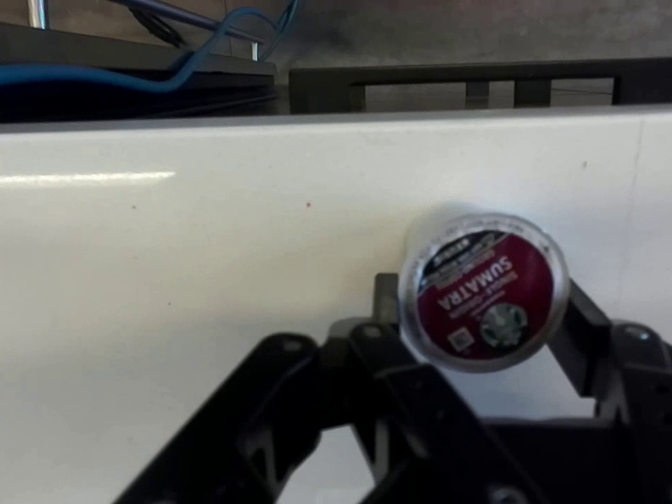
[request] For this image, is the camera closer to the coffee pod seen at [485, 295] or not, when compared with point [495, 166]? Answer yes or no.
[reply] yes
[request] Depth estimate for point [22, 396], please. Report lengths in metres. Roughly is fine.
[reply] Roughly 0.23 metres.
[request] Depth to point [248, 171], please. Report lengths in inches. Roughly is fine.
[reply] 7 inches from the camera.
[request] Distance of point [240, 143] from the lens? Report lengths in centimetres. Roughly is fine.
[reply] About 18 centimetres from the camera.
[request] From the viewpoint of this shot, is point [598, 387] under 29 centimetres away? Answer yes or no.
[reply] yes
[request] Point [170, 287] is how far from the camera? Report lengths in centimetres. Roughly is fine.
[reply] Depth: 20 centimetres.
